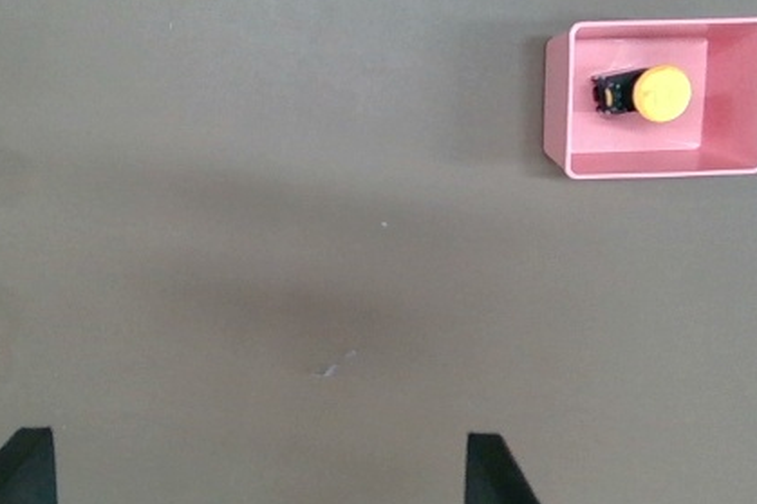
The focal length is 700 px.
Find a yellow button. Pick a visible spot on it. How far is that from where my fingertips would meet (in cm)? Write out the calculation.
Where the fingertips would meet: pixel (267, 450), depth ≈ 16.4 cm
Yellow button: pixel (663, 85), depth ≈ 47.3 cm
Forward = object depth - fingertip depth = 47.3 - 16.4 = 30.9 cm
Right of the fingertips ≈ 24.9 cm
Down from the fingertips ≈ -13.5 cm
Straight-line distance = sqrt(forward^2 + right^2 + down^2) = sqrt(30.9^2 + 24.9^2 + (-13.5)^2) = 41.9 cm
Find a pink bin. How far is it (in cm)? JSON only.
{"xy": [716, 138], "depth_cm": 54.4}
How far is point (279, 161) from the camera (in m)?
0.56
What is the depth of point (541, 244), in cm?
57.9
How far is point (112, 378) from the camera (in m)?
0.59
